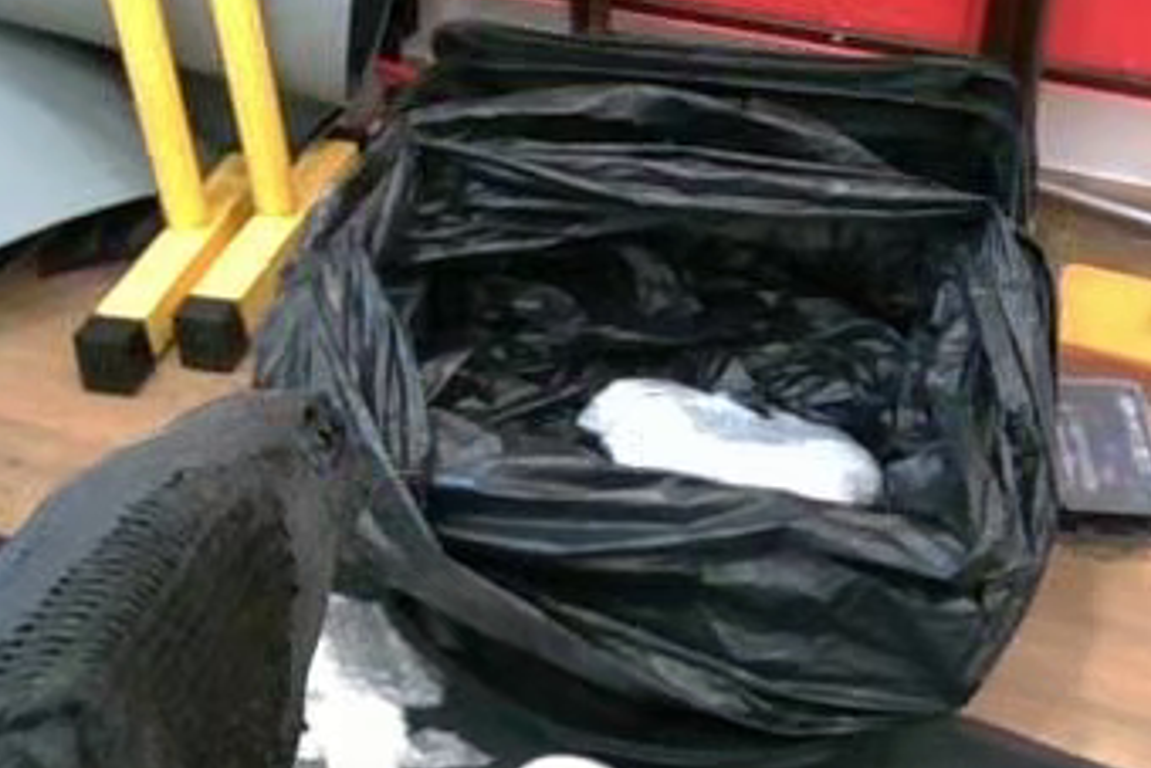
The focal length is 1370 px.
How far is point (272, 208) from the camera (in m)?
1.300
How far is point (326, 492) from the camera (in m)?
0.099
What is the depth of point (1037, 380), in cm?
83.8
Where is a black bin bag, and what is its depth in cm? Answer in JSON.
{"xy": [580, 214], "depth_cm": 96.2}
